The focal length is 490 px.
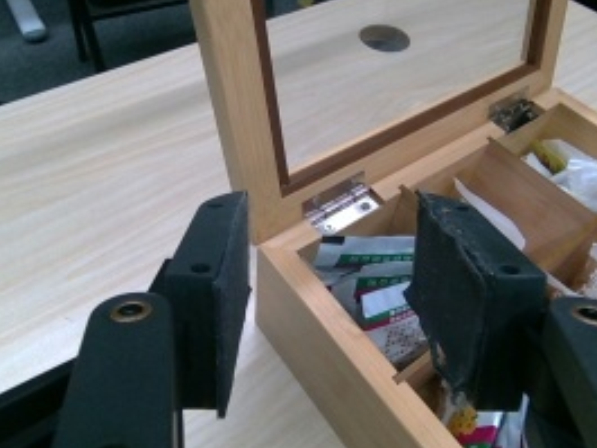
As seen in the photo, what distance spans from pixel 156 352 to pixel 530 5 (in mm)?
294

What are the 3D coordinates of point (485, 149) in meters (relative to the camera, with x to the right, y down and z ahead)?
(0.104, -0.042, 0.272)

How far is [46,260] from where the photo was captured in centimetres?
28.8

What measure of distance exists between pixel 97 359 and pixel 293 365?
0.654ft

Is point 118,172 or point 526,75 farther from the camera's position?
point 118,172

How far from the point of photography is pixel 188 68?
41.6cm

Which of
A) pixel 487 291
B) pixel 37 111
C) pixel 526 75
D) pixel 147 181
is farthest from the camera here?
pixel 37 111

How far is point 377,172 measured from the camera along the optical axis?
24.5 centimetres

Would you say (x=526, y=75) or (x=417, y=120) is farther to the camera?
(x=526, y=75)

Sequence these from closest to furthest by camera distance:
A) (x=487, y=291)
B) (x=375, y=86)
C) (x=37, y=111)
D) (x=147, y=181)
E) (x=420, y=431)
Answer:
(x=487, y=291) → (x=420, y=431) → (x=375, y=86) → (x=147, y=181) → (x=37, y=111)

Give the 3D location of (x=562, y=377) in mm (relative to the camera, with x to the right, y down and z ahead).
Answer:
(35, 20, 65)

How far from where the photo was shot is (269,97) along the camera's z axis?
0.187 m

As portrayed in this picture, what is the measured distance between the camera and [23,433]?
0.207 ft

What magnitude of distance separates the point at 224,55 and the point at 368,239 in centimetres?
9.4

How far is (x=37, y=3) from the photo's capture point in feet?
5.200

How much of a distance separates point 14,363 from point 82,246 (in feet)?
0.248

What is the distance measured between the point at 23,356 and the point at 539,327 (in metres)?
0.257

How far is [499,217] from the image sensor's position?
252 millimetres

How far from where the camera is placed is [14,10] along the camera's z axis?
1.467 meters

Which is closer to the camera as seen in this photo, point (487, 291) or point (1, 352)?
point (487, 291)

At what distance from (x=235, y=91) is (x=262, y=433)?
0.533 feet

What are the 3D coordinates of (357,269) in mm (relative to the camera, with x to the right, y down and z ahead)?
(25, 19, 210)

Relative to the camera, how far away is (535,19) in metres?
0.278
